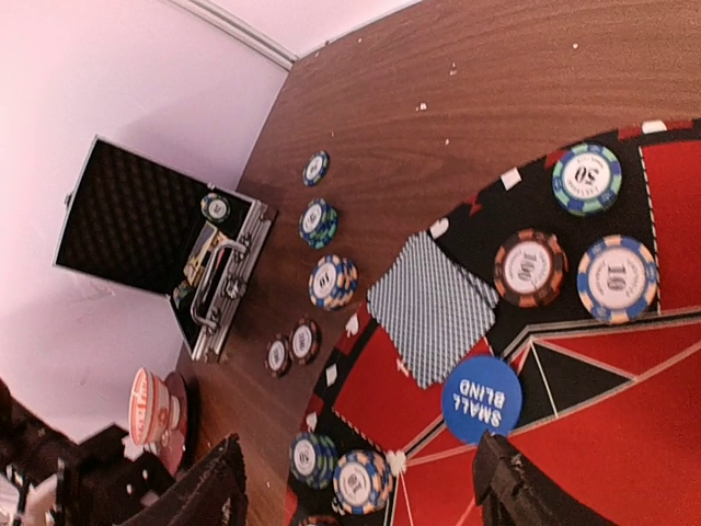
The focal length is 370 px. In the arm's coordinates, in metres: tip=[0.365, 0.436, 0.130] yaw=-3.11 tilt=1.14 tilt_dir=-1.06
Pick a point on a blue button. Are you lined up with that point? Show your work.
Blue button: at (483, 397)
Going straight down, the gripper lands at: (520, 444)
Error right in the image ≈ -0.016 m
Error up in the image ≈ 0.028 m
Image right, in the arm's axes = (cos(yaw), sin(yaw)) = (cos(-3.11), sin(-3.11)) = (-1.000, -0.032)
Image up, in the arm's axes = (-sin(yaw), cos(yaw)) = (0.032, -1.000)
Move = error right * image right + error up * image up = -0.016 * (-1.000, -0.032) + 0.028 * (0.032, -1.000) = (0.017, -0.027) m
Goal = tip + move = (0.365, 0.436) + (0.017, -0.027) = (0.382, 0.409) m
Distance to move = sqrt(0.017^2 + (-0.027)^2) = 0.032 m
Lined up (within 0.02 m)? 0.032 >= 0.02, so no
